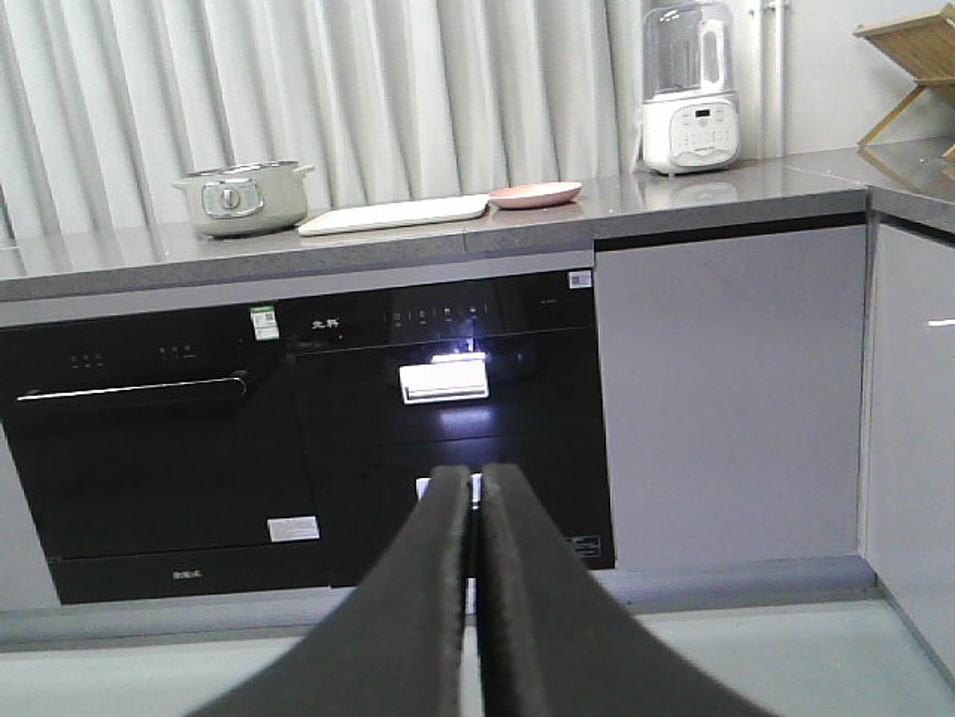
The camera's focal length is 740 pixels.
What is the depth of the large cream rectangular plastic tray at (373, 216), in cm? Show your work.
Actual span: about 38.0 cm
Opposite edges: (304, 224), (485, 205)
Span in the image = sqrt((485 - 304)^2 + (224 - 205)^2) = 182 px
Depth = focal length * actual span / span in the image = 740 * 38.0 / 182 = 154.5 cm
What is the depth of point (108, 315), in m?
1.397
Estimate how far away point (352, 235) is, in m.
1.415
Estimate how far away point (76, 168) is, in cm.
199.6
